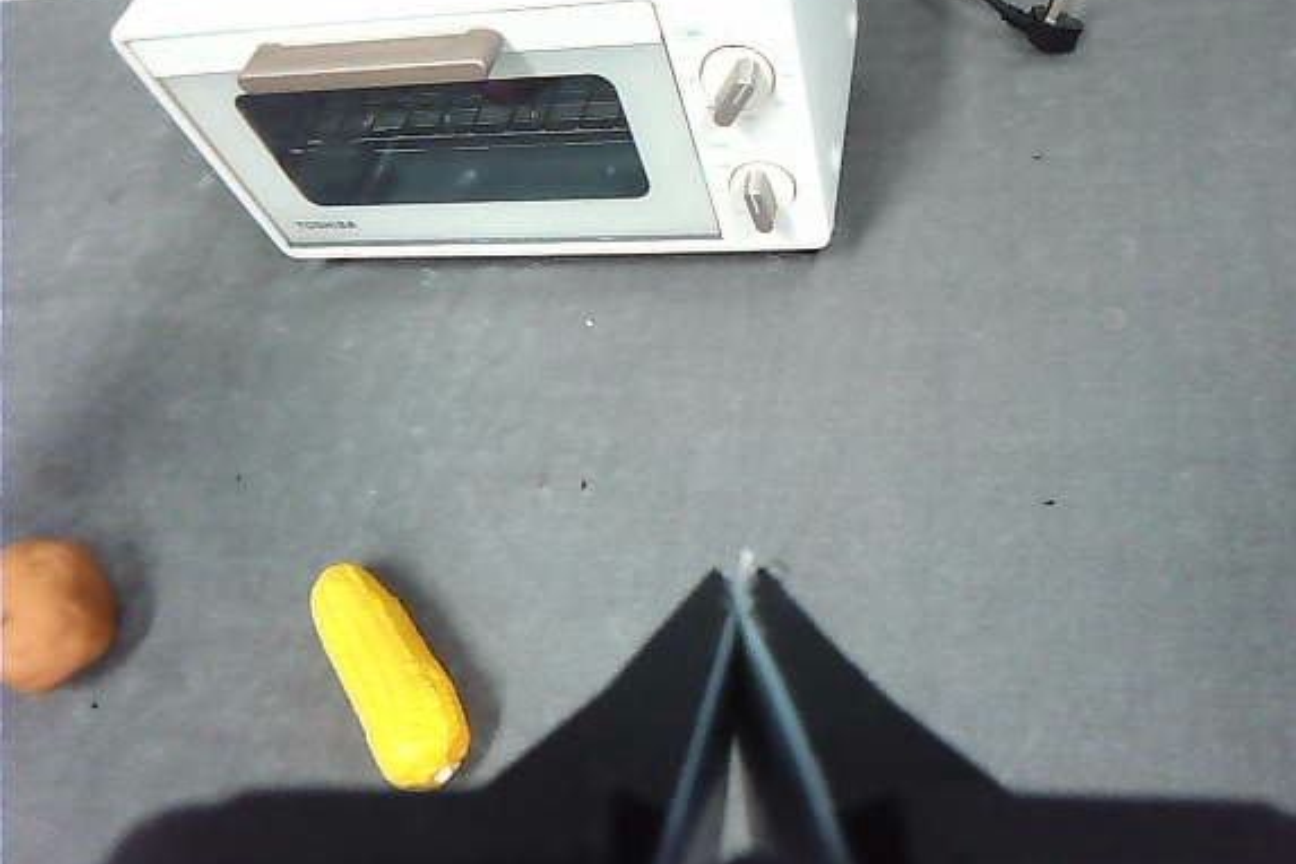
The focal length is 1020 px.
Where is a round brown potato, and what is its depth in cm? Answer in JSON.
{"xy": [57, 591], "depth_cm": 52.5}
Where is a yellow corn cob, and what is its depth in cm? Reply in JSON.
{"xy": [399, 688], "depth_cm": 47.3}
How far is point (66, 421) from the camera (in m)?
0.656
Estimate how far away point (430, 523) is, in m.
0.566
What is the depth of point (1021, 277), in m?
0.592
